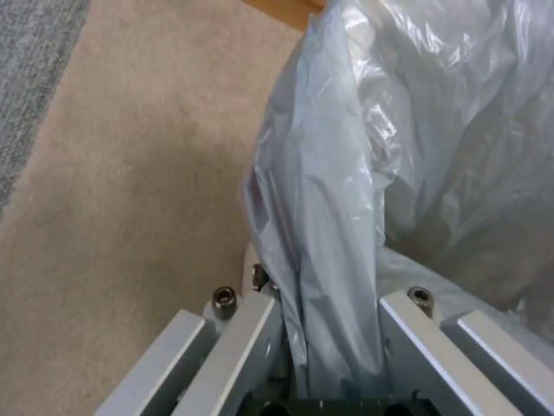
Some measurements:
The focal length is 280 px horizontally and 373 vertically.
I'm wondering how far the surface at 16,195 is from the surface at 86,257.
about 8.0 cm
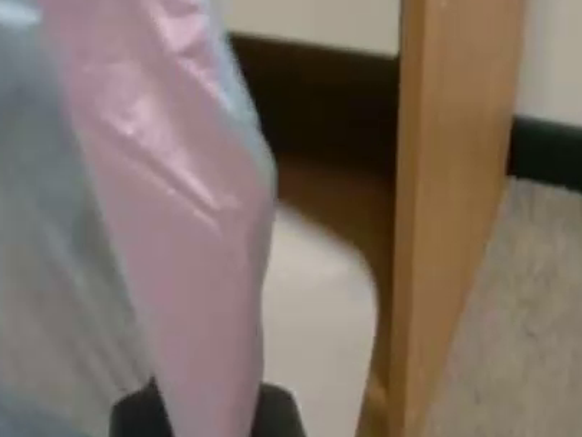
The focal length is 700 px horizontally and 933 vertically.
I'm wondering how far the surface at 467,364 is from the surface at 530,362.
about 5.2 cm
